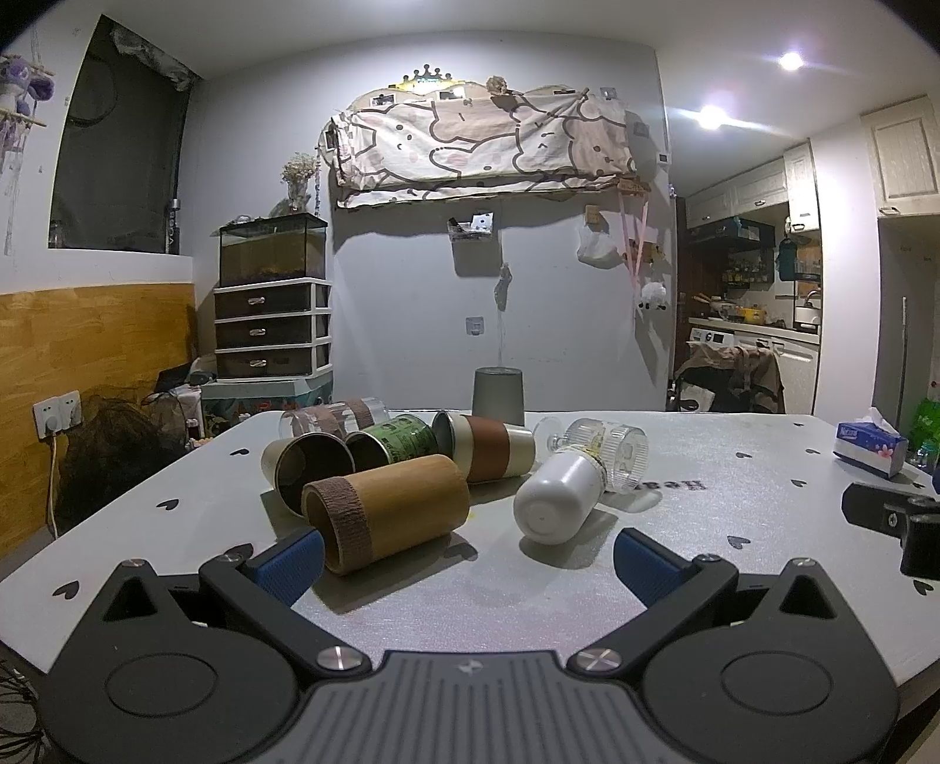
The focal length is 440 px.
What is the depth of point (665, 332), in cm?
134.0
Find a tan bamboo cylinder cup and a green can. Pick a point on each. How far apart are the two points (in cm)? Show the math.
Tan bamboo cylinder cup: at (376, 513), depth ~ 30.8 cm
Green can: at (403, 439), depth ~ 44.8 cm
Offset across the image ~ 5.0 cm
Depth offset = 44.8 - 30.8 = 14.0 cm
Distance = sqrt(offset across the image**2 + depth offset**2) = sqrt(5.0**2 + 14.0**2) = 14.9 cm
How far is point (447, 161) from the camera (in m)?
1.185
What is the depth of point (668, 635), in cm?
6.6
